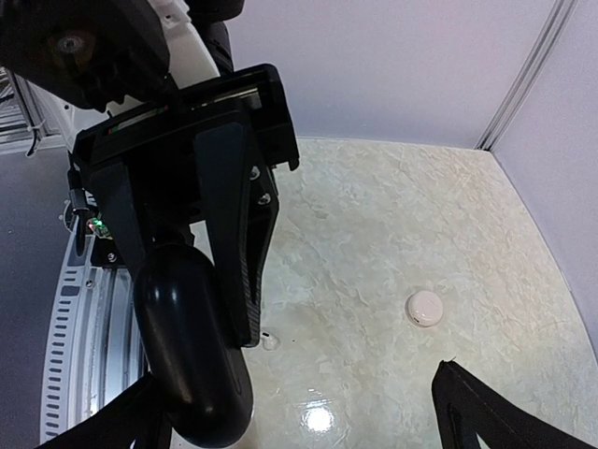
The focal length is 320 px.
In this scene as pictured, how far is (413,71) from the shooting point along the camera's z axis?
0.538m

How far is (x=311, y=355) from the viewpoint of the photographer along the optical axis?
0.343 metres

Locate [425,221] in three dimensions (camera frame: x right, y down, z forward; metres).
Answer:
(0.204, -0.003, 0.494)

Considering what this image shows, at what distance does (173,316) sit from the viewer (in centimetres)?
8.0

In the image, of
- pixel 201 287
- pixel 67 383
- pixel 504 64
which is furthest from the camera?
pixel 504 64

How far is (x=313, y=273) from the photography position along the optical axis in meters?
0.408

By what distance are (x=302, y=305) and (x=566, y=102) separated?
0.636 meters

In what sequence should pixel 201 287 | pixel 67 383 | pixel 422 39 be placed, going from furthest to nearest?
pixel 422 39 > pixel 67 383 > pixel 201 287

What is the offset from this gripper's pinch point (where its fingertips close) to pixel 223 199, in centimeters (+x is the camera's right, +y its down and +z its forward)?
(-2.6, -6.0, 1.0)

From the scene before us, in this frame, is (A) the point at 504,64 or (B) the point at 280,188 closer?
(B) the point at 280,188

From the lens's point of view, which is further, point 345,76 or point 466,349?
point 345,76

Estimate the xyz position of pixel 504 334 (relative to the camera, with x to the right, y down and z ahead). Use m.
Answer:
(0.300, 0.164, 0.385)

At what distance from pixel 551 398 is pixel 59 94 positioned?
1.967 ft

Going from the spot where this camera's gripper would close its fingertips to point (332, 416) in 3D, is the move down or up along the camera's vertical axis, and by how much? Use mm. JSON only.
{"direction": "down", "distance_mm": 157}

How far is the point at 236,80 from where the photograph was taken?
0.120 metres

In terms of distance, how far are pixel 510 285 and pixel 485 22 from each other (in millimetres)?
481

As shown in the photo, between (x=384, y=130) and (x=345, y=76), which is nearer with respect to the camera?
(x=345, y=76)

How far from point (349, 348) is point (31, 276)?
43.8 centimetres

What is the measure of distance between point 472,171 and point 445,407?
0.630 meters

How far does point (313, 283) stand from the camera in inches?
15.70

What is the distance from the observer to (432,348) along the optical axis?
1.195ft

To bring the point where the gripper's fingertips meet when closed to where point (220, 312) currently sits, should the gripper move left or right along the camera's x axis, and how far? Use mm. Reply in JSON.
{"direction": "left", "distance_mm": 25}

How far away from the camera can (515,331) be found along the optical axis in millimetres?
390

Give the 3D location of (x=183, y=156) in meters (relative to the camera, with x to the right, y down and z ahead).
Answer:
(-0.048, -0.027, 0.123)

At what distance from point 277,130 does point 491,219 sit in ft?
1.765

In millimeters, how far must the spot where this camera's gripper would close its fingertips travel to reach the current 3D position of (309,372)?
264

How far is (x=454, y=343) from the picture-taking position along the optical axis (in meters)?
0.371
